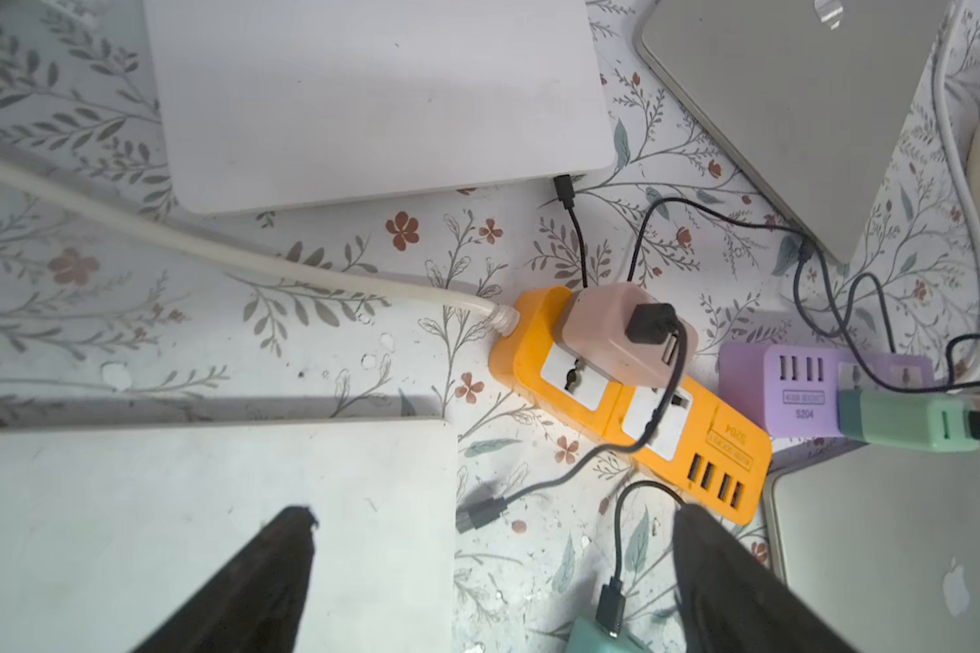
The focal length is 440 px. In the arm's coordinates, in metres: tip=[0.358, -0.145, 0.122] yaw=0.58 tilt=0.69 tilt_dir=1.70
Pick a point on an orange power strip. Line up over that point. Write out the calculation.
Orange power strip: pixel (708, 453)
Spot straight below the gripper: (429, 439)
Offset right in the image ≈ 0.140 m
Offset up in the image ≈ -0.014 m
Image right, in the arm's axes = (cos(yaw), sin(yaw)) = (cos(0.58), sin(0.58)) = (0.836, 0.548)
Image up, in the arm's axes = (-sin(yaw), cos(yaw)) = (-0.548, 0.836)
Move = offset right × image right + offset up × image up = 0.140 × (0.836, 0.548) + (-0.014) × (-0.548, 0.836) = (0.125, 0.065) m
Target = tip + move = (0.358, -0.145) + (0.125, 0.065) = (0.483, -0.080) m
Distance to move = √(0.125² + 0.065²) = 0.141 m
Lined up before the move (within 0.02 m)? 0.141 ≥ 0.02, so no
